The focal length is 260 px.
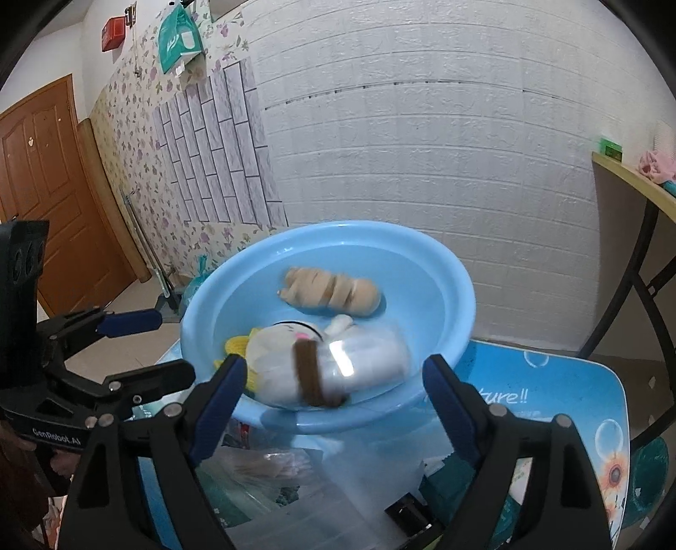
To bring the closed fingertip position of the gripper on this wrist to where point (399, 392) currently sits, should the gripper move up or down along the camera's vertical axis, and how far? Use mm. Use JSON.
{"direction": "down", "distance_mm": 20}

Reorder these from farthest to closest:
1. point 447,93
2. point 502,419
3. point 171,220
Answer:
point 171,220
point 447,93
point 502,419

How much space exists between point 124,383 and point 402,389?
0.145m

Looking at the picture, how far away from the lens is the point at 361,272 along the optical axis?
1.027 feet

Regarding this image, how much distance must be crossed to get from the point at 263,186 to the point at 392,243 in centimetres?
65.0

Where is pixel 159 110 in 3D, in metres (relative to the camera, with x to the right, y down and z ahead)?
(-0.747, -0.745, 0.722)

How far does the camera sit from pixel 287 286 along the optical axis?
31.1 centimetres

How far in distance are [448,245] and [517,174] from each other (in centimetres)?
27.4

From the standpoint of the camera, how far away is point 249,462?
159mm

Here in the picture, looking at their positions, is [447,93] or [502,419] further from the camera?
[447,93]

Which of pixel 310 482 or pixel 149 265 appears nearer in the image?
pixel 310 482

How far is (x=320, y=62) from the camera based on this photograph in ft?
1.533

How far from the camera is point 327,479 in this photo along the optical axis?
164 mm

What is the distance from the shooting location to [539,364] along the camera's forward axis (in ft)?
0.675

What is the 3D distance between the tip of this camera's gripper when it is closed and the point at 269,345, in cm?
8.8

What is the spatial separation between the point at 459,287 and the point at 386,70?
54.7 cm

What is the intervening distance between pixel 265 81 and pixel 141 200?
46.04 inches

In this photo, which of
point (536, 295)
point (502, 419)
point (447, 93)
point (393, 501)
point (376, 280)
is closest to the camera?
point (502, 419)

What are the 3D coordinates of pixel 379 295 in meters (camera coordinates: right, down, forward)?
(0.051, 0.012, 0.299)

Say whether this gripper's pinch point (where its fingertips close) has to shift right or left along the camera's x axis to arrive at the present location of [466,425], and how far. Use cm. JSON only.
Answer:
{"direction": "right", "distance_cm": 4.1}

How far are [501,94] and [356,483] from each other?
0.685m

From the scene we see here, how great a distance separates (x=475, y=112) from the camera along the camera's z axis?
1.354 ft

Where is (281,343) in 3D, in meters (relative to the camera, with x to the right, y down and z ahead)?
(-0.043, 0.046, 0.200)

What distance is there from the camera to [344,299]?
0.285 metres

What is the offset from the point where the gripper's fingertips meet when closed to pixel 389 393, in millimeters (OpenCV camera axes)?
(27, 20, -3)

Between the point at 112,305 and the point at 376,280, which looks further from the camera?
the point at 112,305

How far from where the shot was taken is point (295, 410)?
0.125 m
